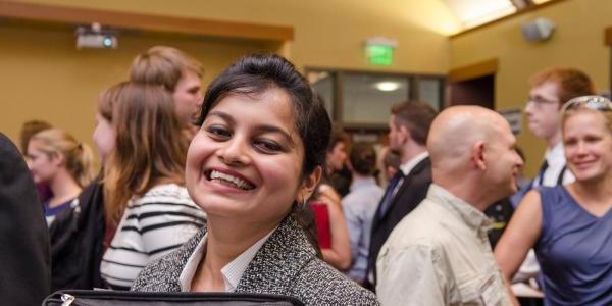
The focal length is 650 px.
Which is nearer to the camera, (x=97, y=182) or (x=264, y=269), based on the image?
(x=264, y=269)

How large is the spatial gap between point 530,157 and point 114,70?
447 centimetres

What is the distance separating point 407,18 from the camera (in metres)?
7.82

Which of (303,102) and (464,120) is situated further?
(464,120)

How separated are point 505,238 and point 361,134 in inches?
223

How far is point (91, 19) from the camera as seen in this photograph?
6.61 metres

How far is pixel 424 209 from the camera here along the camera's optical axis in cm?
185

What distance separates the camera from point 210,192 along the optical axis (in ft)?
3.58

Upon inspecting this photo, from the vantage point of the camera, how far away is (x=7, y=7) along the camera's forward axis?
6281 millimetres

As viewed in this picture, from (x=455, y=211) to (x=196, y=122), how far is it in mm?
884

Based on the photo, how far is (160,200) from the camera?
1.75 meters

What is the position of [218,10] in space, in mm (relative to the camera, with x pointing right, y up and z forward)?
(-950, 1549, 7125)

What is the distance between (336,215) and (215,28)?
4.31 meters

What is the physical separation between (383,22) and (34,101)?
13.1 feet

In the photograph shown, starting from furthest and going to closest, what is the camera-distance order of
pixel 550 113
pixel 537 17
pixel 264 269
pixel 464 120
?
pixel 537 17
pixel 550 113
pixel 464 120
pixel 264 269

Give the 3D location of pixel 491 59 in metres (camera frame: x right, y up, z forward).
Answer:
(2.05, 1.03, 7.24)

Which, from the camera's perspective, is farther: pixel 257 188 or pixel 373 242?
pixel 373 242

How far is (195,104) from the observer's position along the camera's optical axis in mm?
2164

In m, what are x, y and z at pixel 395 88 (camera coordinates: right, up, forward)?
(1.08, 0.79, 7.94)

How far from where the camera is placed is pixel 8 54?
6727mm

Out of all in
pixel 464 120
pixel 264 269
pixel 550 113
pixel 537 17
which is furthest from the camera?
pixel 537 17

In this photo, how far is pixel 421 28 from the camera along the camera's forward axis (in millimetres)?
7895

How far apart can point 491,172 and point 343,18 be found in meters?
5.93
